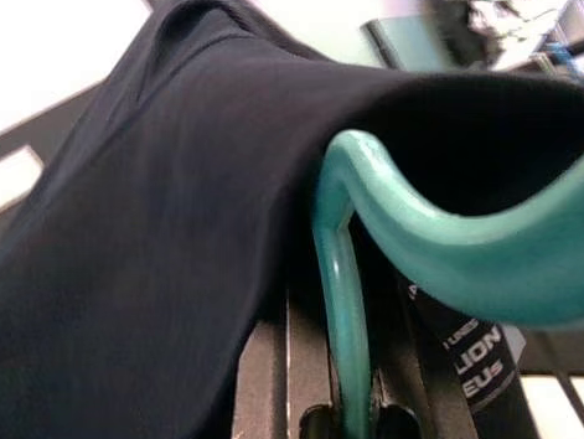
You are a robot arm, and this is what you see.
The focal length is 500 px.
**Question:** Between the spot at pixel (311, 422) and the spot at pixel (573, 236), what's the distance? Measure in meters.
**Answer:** ~0.04 meters

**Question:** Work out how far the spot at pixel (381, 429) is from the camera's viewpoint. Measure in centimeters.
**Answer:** It's about 7 centimeters away.

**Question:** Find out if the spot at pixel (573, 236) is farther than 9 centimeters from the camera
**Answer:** no

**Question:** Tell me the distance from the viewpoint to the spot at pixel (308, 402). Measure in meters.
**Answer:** Close to 0.06 meters.

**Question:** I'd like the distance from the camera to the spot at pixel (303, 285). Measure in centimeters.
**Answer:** The camera is 8 centimeters from the spot at pixel (303, 285).

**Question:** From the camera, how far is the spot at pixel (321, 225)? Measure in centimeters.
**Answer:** The spot at pixel (321, 225) sits about 7 centimeters away.

